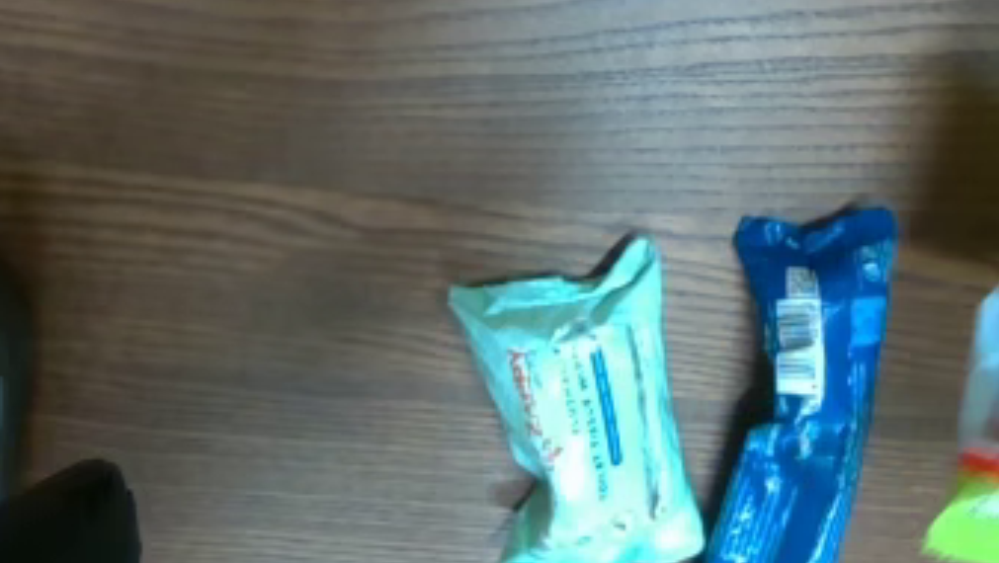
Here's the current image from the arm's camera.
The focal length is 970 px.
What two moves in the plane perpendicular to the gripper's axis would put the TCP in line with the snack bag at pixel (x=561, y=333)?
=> left 24 millimeters, then down 127 millimeters
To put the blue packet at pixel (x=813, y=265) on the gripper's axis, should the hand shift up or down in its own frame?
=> down
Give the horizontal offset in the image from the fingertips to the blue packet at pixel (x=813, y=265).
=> right 70 millimeters
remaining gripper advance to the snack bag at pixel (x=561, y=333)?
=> 211 millimeters
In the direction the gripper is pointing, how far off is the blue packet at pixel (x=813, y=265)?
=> 242 millimeters
